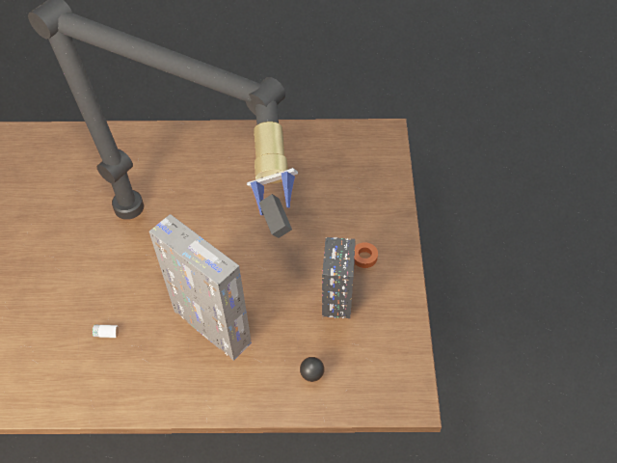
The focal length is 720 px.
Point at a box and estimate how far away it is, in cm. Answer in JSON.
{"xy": [337, 277], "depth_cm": 146.8}
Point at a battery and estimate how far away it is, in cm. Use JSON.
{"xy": [105, 331], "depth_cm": 155.9}
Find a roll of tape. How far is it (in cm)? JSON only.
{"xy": [368, 250], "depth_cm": 169.4}
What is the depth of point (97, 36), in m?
1.364
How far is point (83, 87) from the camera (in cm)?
147.0
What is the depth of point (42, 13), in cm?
133.2
